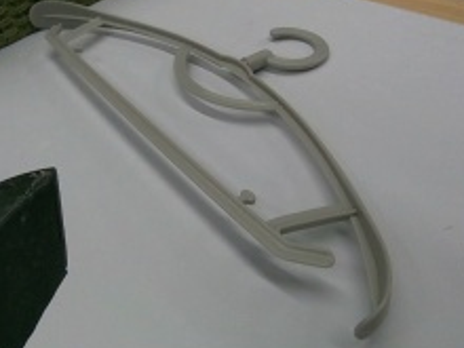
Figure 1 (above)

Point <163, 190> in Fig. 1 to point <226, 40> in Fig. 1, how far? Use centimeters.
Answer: 18.0cm.
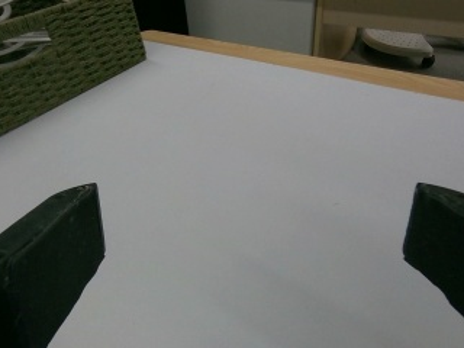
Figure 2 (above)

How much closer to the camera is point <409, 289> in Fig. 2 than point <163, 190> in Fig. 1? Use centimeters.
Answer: 7.3cm.
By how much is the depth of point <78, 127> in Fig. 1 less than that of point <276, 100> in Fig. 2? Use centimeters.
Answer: 7.2cm.
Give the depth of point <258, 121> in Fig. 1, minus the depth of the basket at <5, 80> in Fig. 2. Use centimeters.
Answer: -6.0cm.
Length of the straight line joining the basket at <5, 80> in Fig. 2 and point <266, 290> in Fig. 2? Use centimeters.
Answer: 40.2cm.
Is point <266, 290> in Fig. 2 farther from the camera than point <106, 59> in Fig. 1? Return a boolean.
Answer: False
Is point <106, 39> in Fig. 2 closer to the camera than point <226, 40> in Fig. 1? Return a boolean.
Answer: False
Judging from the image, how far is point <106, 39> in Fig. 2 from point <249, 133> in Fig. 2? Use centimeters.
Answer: 29.3cm.
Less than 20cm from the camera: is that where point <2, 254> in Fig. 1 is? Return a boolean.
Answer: True
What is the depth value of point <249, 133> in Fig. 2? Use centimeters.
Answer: 35.5cm.
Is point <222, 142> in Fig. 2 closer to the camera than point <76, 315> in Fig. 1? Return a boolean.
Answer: False
